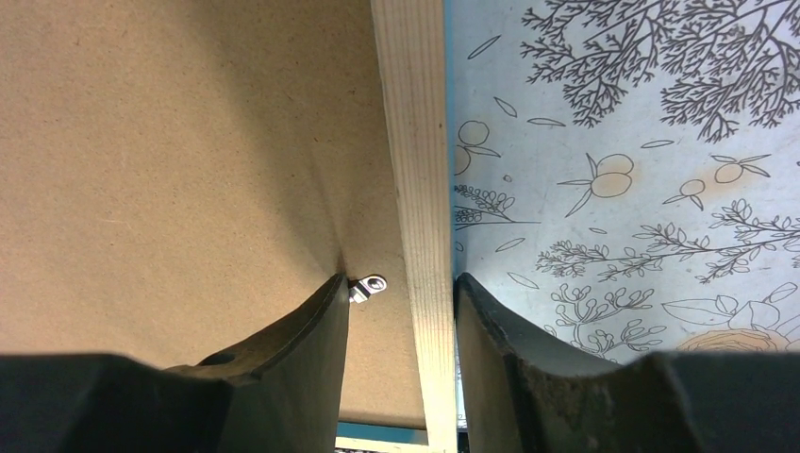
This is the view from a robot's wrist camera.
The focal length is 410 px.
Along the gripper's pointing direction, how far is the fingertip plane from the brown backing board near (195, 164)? 1.5 centimeters
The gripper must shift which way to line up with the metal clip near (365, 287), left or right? left
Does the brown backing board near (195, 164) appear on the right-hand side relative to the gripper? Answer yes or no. no
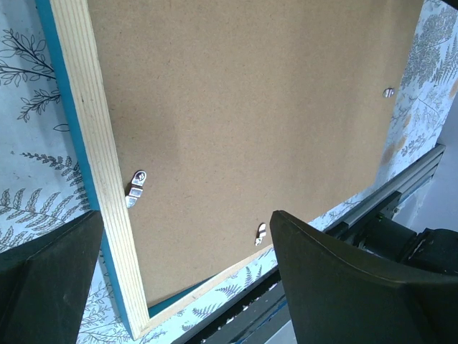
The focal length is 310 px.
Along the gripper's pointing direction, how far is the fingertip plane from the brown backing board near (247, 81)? 9.9 centimeters
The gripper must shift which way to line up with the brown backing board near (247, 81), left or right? right
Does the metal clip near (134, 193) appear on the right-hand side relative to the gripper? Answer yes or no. no
